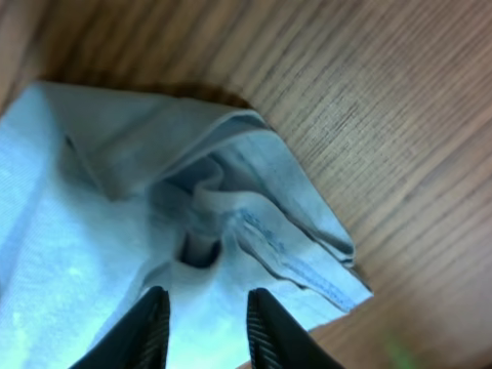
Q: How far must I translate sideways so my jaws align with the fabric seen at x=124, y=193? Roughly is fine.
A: The lateral offset of the fabric seen at x=124, y=193 from the gripper fingertips is 0.03 m to the left.
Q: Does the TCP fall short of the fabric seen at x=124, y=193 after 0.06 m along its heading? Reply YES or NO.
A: NO
